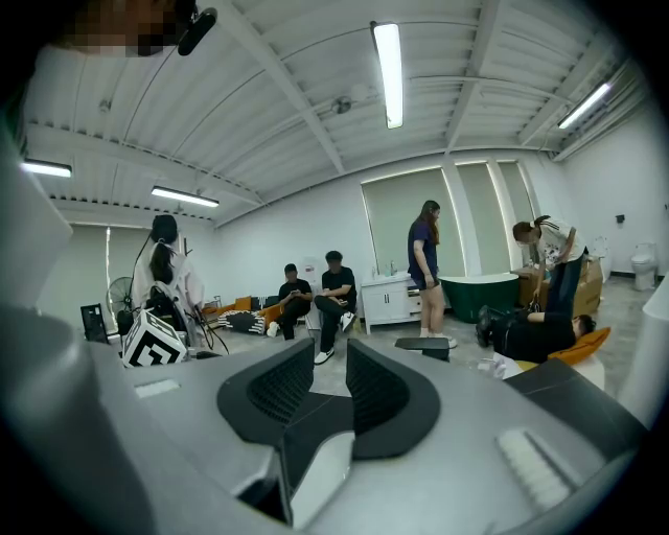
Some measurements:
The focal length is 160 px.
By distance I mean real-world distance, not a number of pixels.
Going straight from pixel 204,223 to pixel 331,296 covers 12.6 ft.
The distance from the camera to pixel 244,163 is 6.6 ft.
The range offset of pixel 321,206 beyond pixel 331,296 is 2.9 ft.
Looking at pixel 252,163 and pixel 293,255, the one further back is pixel 293,255.
Looking through the camera, pixel 204,223 is about 11.2 ft away.
The scene depth at pixel 268,252 is 10.6 ft.
Pixel 252,163 and pixel 268,252 sit about 5.8 ft from each other.
